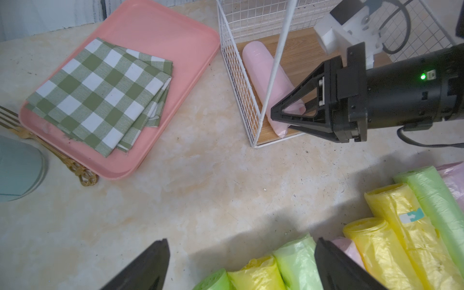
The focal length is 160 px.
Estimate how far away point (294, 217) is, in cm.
23.2
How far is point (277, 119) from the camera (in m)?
0.206
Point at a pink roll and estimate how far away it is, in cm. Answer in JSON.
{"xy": [258, 65], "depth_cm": 25.5}
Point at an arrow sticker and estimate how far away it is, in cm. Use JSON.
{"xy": [411, 215], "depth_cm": 19.1}
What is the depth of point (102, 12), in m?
0.332
